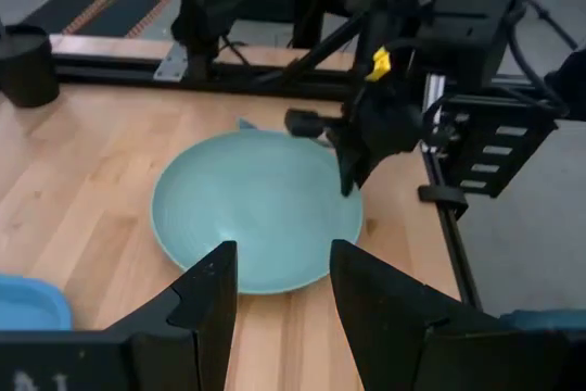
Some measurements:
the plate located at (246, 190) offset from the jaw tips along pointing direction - 337 millimeters
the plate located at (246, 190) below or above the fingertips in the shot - above
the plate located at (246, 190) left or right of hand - left
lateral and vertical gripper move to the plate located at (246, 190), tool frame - left 18 millimeters and down 90 millimeters
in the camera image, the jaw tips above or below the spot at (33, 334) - above
